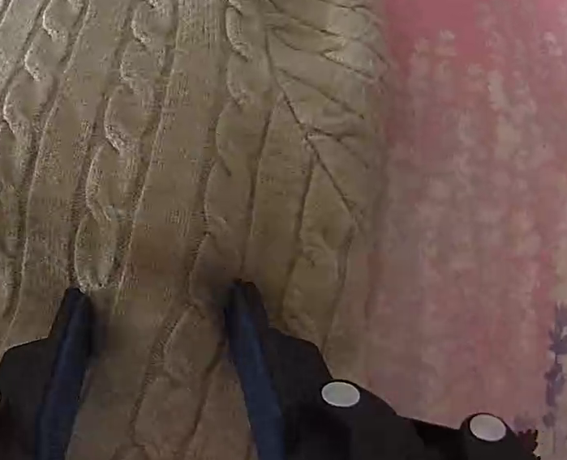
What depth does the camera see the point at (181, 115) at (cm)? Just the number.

12

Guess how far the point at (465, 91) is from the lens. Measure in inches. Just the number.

7

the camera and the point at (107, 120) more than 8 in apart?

nope

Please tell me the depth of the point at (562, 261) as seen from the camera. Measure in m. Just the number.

0.15

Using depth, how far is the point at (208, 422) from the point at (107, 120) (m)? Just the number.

0.08

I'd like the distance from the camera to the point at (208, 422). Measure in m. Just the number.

0.10

